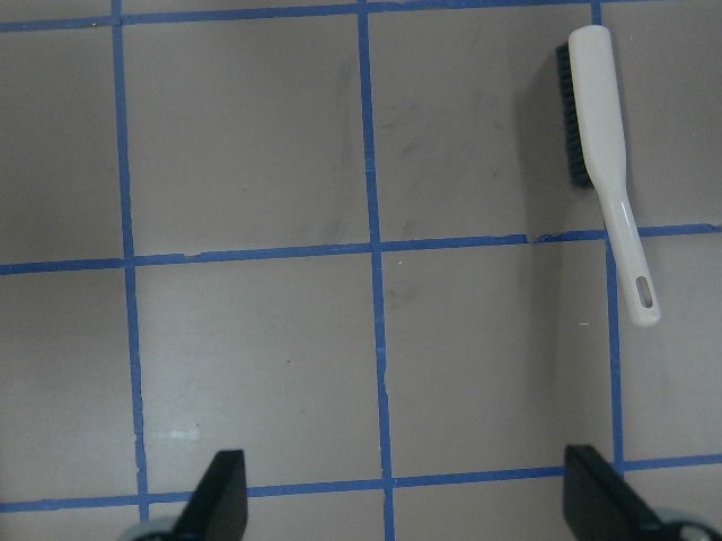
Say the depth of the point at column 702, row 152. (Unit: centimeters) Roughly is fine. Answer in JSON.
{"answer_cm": 53}
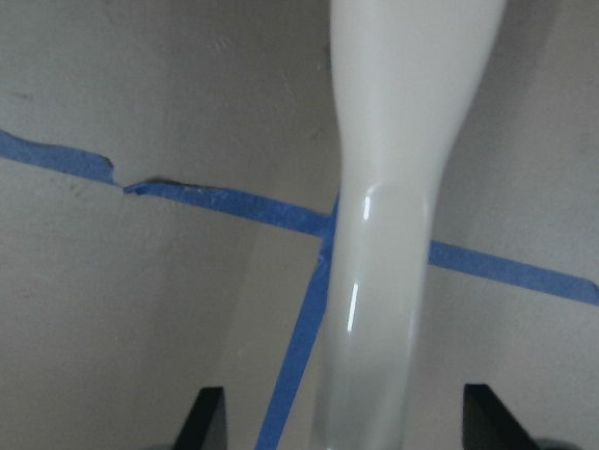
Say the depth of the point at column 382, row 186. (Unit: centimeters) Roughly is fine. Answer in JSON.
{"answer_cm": 16}
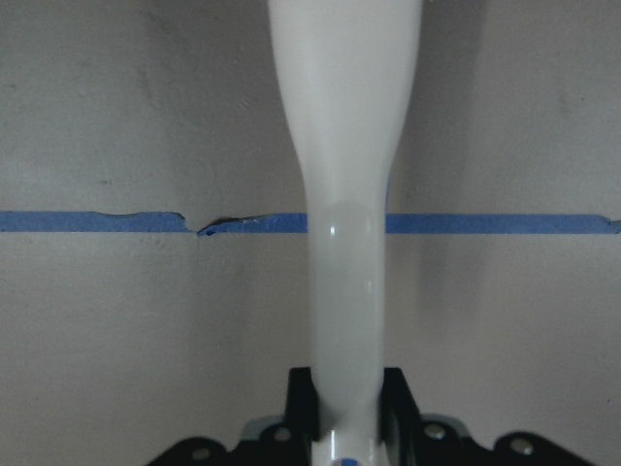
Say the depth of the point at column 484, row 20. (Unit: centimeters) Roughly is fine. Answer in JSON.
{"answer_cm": 16}
